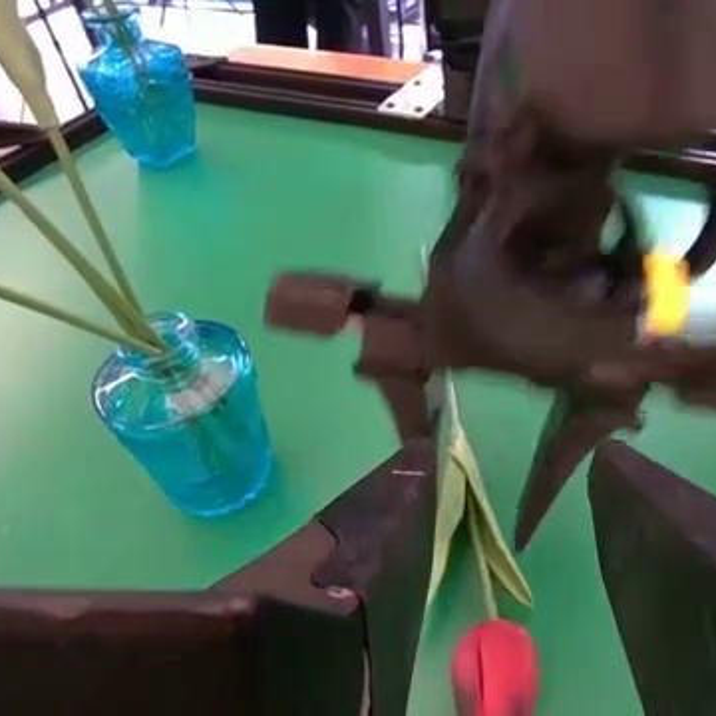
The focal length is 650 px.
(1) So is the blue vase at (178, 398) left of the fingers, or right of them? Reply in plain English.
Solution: Left, that's it.
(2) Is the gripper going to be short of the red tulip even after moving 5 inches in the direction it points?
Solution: No.
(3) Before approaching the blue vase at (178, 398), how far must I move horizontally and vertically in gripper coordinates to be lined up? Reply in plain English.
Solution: Move the gripper 4.9 inches to the left and 2.1 inches down.
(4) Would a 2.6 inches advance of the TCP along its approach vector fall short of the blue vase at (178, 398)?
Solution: Yes.
